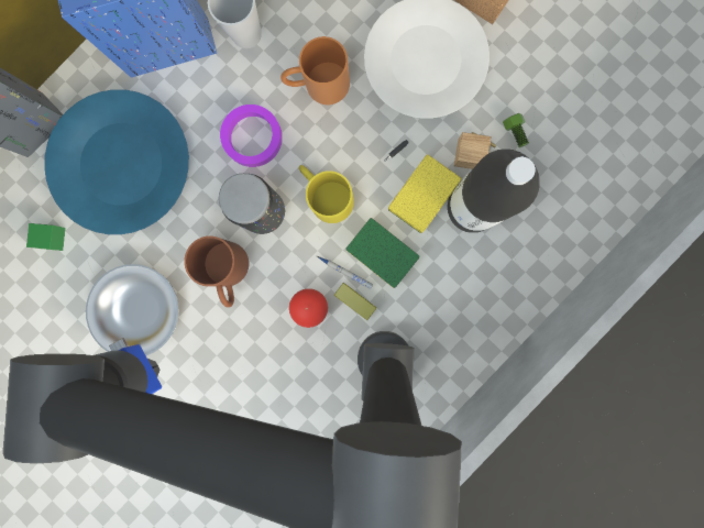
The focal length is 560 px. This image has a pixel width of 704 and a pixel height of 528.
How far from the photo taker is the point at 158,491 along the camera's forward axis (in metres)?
0.959

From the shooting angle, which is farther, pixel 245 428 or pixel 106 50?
pixel 106 50

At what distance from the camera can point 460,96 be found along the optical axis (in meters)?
0.957

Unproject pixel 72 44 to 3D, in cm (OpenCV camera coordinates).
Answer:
(-62.2, -48.7, 124.2)

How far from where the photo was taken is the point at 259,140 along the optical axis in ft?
3.210

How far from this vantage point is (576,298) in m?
0.899

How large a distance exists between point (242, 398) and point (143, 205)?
37.7cm

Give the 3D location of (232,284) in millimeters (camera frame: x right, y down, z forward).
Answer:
(-202, 34, 945)

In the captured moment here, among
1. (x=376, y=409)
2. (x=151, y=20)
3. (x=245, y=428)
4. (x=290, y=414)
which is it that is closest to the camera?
(x=245, y=428)

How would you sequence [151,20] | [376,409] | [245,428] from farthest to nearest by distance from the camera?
[151,20] → [376,409] → [245,428]

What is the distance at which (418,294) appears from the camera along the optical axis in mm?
959

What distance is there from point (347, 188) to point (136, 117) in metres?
0.389

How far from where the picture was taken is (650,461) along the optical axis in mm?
1521

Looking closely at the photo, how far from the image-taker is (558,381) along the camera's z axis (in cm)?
75.4

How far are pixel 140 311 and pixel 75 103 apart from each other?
37.8 centimetres

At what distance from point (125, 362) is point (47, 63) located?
0.962 m

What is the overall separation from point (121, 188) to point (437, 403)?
0.661m

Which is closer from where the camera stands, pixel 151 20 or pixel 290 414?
pixel 151 20

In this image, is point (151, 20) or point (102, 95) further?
point (102, 95)

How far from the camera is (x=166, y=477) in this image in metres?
0.366

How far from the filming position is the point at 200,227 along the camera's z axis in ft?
3.200

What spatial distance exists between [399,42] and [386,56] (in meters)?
0.035

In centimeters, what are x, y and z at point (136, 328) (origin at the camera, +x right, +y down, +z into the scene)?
(-37.2, 11.1, 96.8)
